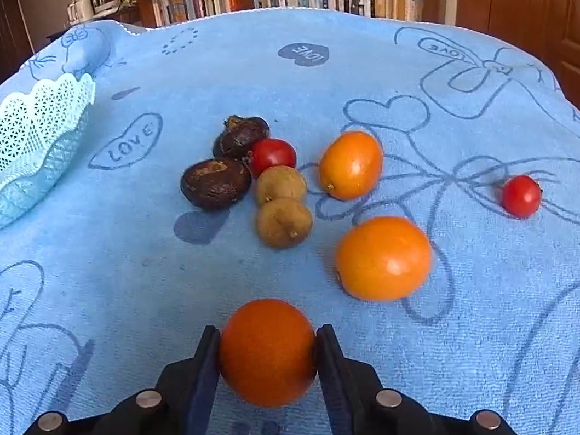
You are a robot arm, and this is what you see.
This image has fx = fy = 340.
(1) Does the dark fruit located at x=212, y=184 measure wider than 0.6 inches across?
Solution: yes
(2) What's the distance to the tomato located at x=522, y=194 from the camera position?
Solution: I'd estimate 6.4 inches.
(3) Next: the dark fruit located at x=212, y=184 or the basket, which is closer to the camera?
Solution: Closer: the dark fruit
